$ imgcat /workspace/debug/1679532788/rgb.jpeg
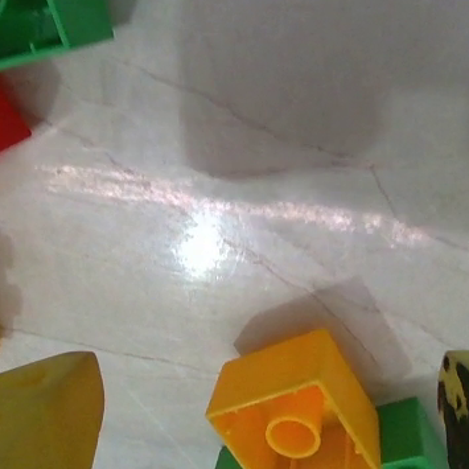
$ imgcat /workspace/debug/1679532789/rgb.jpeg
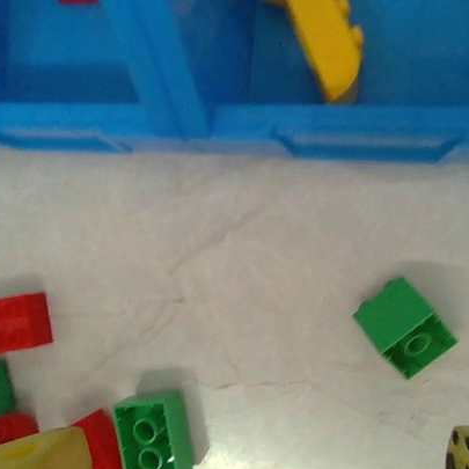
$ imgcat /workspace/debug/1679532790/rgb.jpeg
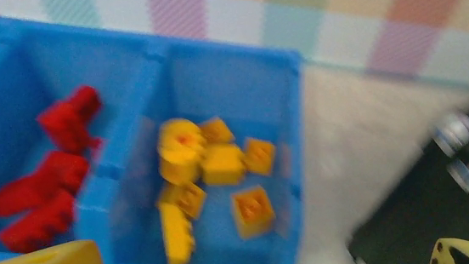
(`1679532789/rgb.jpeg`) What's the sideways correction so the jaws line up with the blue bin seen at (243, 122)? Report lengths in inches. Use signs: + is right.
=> -0.3
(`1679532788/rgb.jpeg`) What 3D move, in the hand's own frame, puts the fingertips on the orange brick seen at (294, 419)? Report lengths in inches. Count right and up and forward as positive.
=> +0.3, -1.3, +0.7
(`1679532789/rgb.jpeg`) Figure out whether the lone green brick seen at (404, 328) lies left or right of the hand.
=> right
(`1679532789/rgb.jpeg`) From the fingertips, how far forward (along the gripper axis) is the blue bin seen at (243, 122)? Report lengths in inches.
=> 5.2
